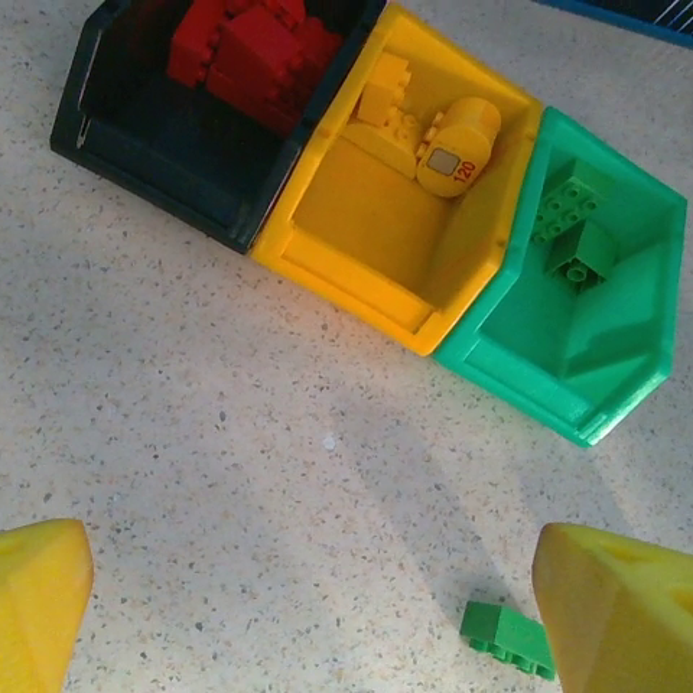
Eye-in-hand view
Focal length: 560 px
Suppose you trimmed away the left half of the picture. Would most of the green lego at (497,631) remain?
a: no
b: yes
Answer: b
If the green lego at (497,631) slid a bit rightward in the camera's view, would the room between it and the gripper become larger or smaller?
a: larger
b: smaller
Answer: a
